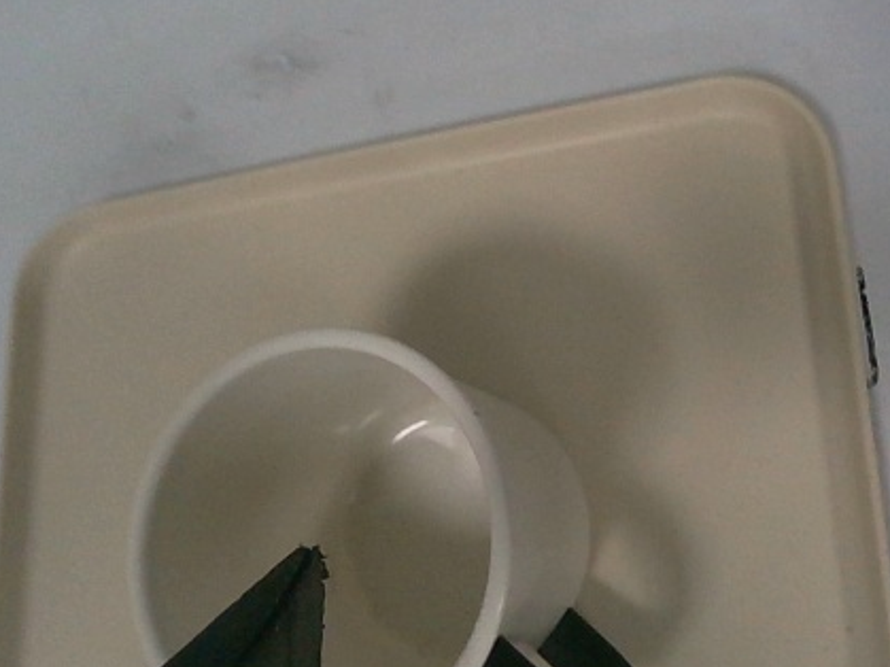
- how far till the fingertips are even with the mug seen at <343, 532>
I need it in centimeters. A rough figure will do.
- 13 cm
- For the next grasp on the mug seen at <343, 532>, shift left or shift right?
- left
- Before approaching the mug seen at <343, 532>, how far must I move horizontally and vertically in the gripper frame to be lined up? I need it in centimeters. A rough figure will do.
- left: 8 cm, then down: 11 cm
